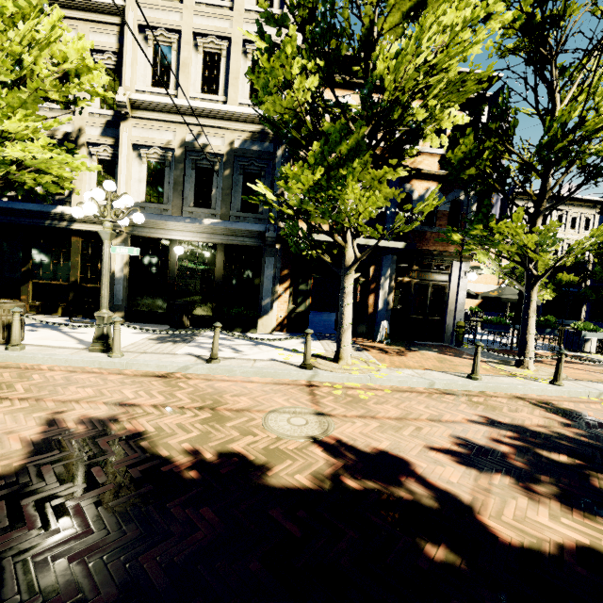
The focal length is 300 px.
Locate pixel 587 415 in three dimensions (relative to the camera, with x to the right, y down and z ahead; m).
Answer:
(5.32, 2.13, 5.61)

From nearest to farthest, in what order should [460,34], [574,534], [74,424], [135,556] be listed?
[135,556] → [574,534] → [74,424] → [460,34]

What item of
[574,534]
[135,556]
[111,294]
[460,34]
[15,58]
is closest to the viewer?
[135,556]

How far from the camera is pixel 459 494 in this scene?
3.08 meters

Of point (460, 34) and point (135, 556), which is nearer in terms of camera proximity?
point (135, 556)

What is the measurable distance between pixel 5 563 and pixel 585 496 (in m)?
5.15

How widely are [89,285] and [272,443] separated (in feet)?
33.1

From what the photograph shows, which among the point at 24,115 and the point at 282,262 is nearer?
the point at 24,115

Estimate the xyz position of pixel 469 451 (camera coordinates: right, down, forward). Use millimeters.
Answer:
(2199, 1965, 3941)

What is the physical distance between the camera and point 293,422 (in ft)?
14.2

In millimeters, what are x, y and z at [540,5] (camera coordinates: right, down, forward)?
(5418, -6722, 6840)

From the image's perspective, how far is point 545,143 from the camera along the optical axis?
6.29 m

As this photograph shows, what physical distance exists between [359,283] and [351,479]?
8741 millimetres

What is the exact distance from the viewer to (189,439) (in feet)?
12.0

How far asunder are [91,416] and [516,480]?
5275 millimetres

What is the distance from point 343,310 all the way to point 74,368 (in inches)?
221

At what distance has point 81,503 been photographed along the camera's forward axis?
8.36ft

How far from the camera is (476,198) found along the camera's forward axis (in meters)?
11.1

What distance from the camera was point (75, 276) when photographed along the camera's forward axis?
1046 centimetres

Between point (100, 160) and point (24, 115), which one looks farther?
point (100, 160)

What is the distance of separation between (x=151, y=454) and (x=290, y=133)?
6.32 m

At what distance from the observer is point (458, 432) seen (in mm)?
4461

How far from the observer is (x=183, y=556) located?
2.15 metres
